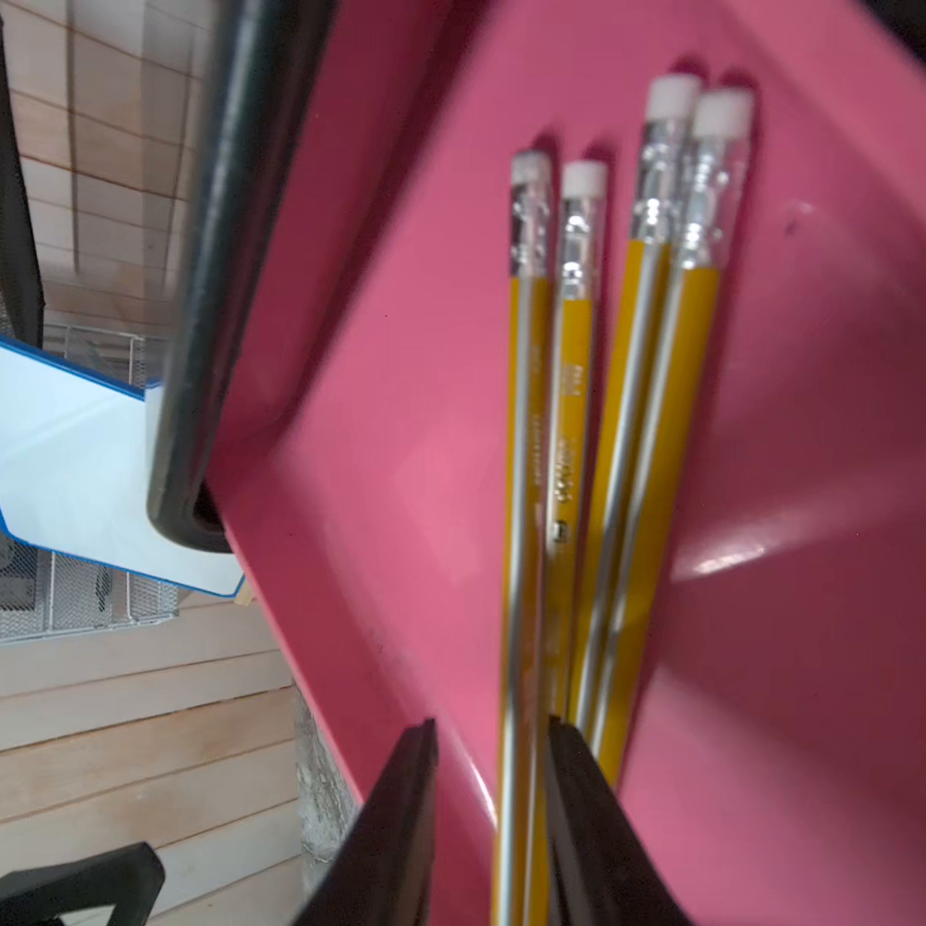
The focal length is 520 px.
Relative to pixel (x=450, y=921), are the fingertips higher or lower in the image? The fingertips are higher in the image.
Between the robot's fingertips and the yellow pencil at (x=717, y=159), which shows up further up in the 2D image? The yellow pencil at (x=717, y=159) is further up in the 2D image.
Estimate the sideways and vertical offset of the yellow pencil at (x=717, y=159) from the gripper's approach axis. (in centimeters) Move 2.8 cm to the right and 9.0 cm up.
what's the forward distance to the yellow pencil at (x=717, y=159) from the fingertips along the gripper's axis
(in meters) I'd say 0.014 m.
